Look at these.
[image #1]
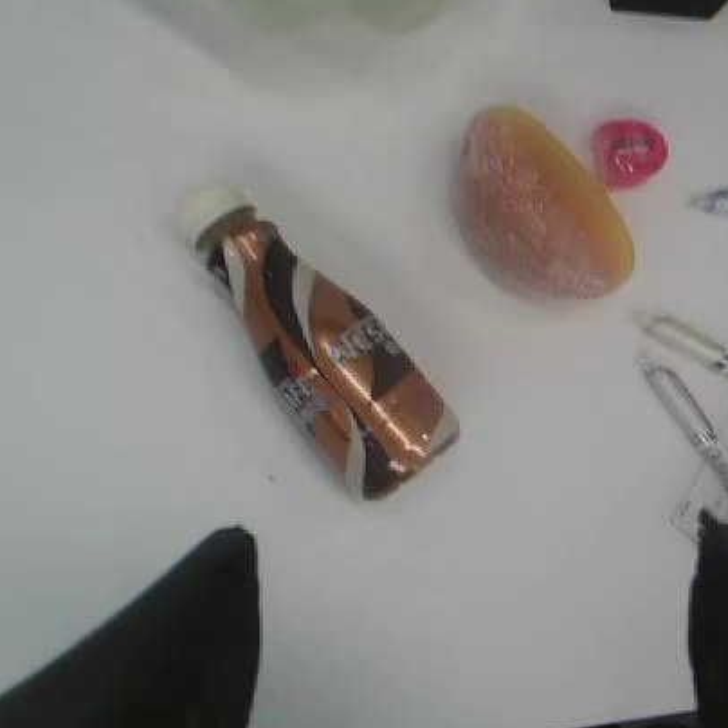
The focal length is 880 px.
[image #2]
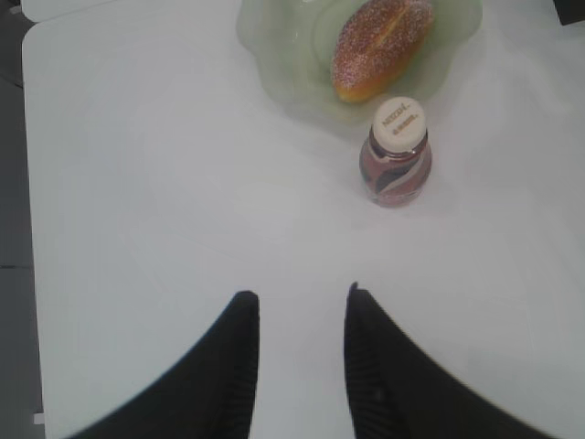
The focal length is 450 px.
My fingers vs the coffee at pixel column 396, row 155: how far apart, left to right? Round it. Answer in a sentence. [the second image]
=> The side-to-side move that centers the gripper on the coffee at pixel column 396, row 155 is 6 cm right.
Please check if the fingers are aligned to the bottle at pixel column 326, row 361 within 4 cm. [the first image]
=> no
